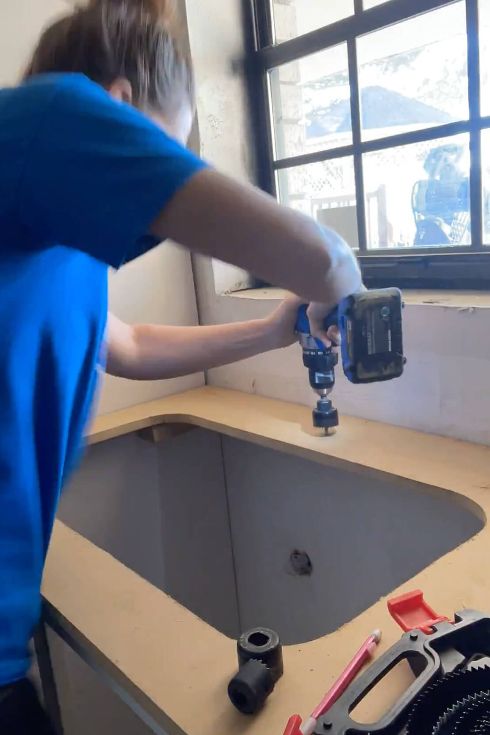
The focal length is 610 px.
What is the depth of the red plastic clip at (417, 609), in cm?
62.5
